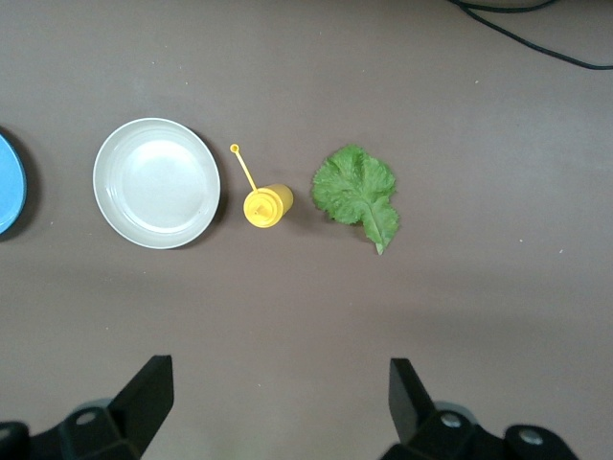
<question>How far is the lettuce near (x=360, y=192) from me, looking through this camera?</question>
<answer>55.9 centimetres</answer>
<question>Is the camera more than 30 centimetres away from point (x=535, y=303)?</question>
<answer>yes</answer>
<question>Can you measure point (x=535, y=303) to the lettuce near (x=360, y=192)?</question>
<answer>33.4 centimetres</answer>
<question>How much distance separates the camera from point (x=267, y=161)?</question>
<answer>57.3 centimetres</answer>
